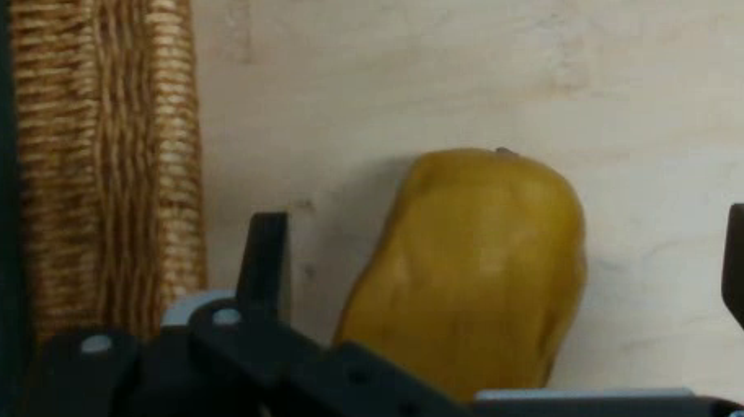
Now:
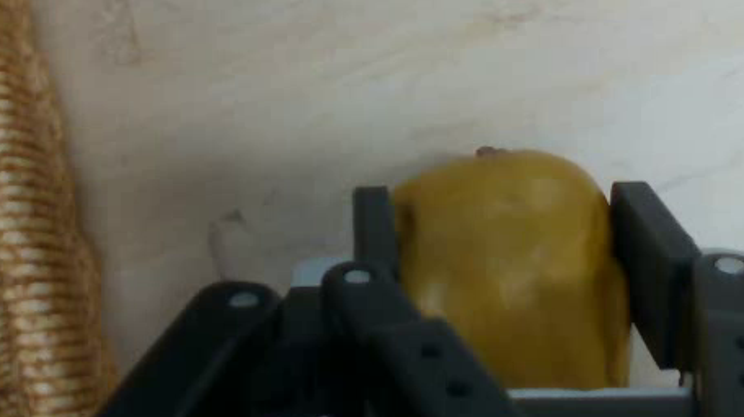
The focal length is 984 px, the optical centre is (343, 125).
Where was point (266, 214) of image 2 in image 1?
[332, 207]
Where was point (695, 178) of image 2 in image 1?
[691, 243]
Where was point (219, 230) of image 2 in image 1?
[290, 214]
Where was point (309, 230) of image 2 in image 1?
[365, 227]
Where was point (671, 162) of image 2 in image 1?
[673, 227]
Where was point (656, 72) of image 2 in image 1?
[674, 153]
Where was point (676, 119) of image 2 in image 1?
[683, 193]
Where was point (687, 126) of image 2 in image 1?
[691, 200]
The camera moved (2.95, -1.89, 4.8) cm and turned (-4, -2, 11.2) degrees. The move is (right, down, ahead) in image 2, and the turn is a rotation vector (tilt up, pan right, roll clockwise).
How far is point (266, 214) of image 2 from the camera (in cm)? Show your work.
Same point in image 1: (332, 207)
Lens distortion: small
Without the rotation = (332, 207) rotated by (4, 2, -11.2) degrees = (376, 136)
Disparity in x = 376 − 266 = 110 px
Pixels from centre = 376 − 343 = 33 px
Depth = (focal length × move right − pixels from centre × move ahead) ÷ disparity = (984 × 2.95 − 33 × 4.8) ÷ 110 = (2902.8 − 158.4) ÷ 110 = 2744.4 ÷ 110 = 24.9 cm
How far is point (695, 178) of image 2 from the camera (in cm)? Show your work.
Same point in image 1: (691, 243)
Lens distortion: small
Without the rotation = (691, 243) rotated by (4, 2, -11.2) degrees = (738, 102)
Disparity in y = 102 − 178 = -76 px
Pixels from centre = 102 − 125 = -23 px
Depth = (focal length × move down − pixels from centre × move ahead) ÷ disparity = (984 × (-1.89) − (-23) × 4.8) ÷ (-76) = (-1859.76 − (-110.4)) ÷ (-76) = -1749.36 ÷ (-76) = 23.0 cm
